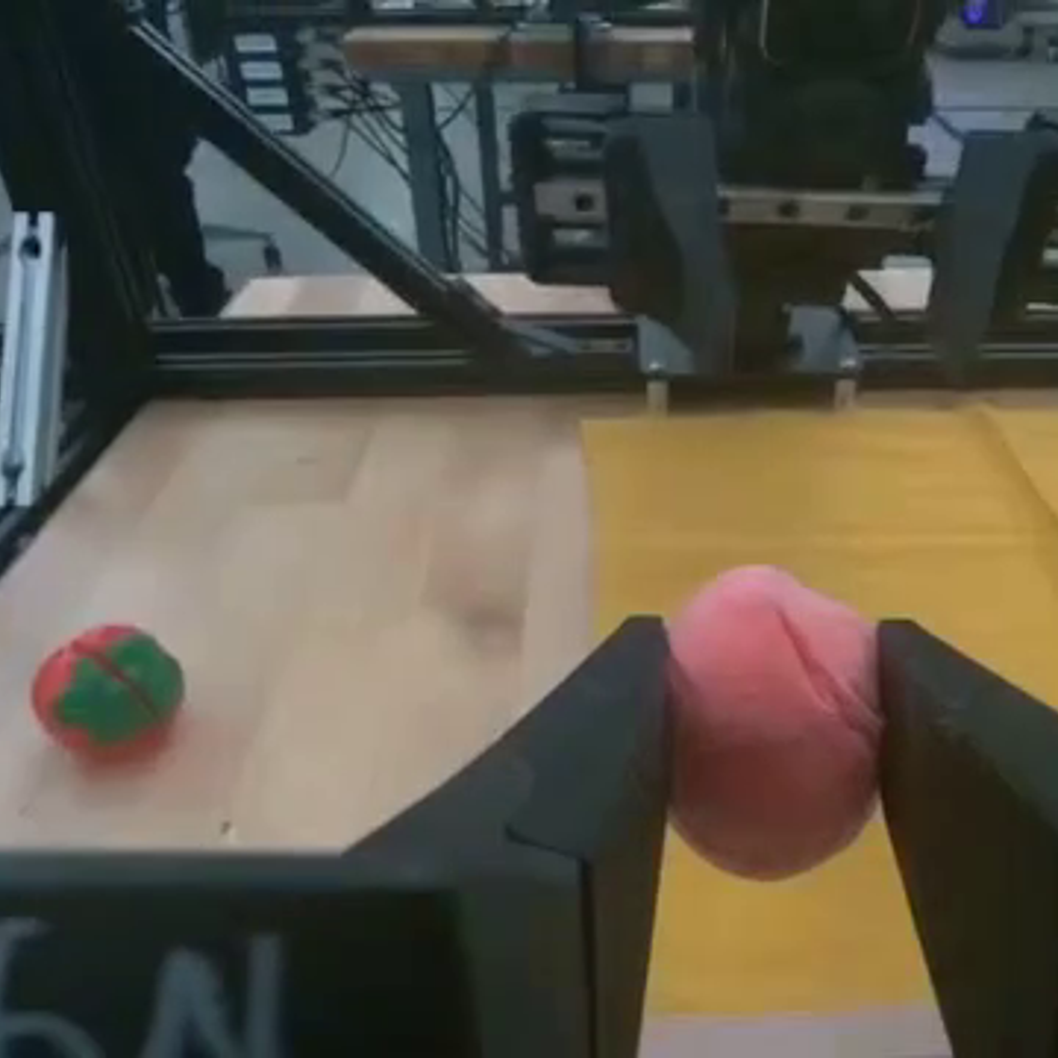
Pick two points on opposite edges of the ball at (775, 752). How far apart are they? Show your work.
Physical size ≈ 3.3 cm
Edge pixels: (771, 567), (778, 876)
Apparent size = √((778 − 771)² + (876 − 567)²) = 309 px
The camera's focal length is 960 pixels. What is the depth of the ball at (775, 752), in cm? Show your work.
Depth = focal length × physical size ÷ apparent size = 960 × 3.3 ÷ 309 = 10.3 cm
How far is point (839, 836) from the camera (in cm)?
9.9
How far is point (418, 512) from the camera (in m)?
0.451
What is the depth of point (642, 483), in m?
0.471
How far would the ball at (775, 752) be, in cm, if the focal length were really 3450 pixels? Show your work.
Depth = focal length × physical size ÷ apparent size = 3450 × 3.3 ÷ 309 = 36.8 cm
